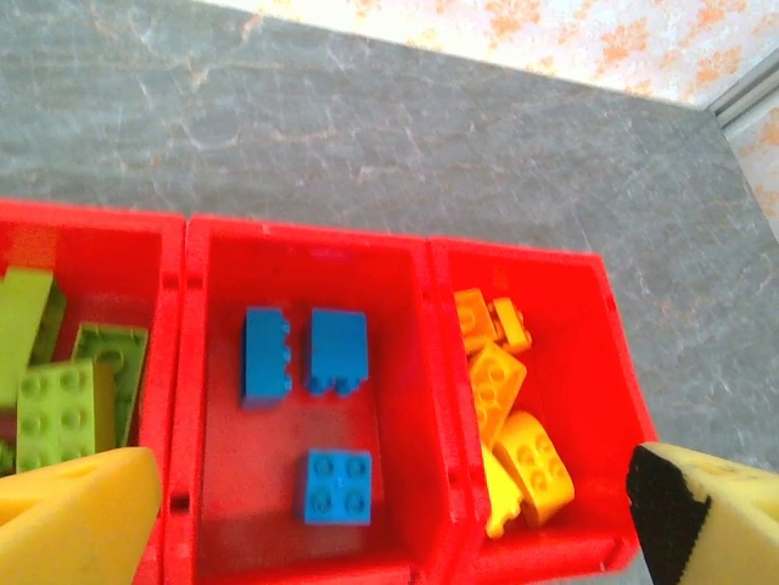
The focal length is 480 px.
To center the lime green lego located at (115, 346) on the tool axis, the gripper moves 13.9 centimeters to the left and 5.6 centimeters down.
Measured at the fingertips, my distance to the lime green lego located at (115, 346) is 20.0 centimeters.
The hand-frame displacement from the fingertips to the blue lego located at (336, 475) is 2.6 centimeters to the left, 10.8 centimeters down and 10.1 centimeters forward.
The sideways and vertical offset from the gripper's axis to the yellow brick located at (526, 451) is 8.4 centimeters to the right and 14.1 centimeters down.
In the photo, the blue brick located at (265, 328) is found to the left of the gripper.
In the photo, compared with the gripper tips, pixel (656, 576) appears lower.
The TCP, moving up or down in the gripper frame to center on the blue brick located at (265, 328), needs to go 5.7 centimeters down.
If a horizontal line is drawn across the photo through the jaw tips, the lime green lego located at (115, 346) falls above it.
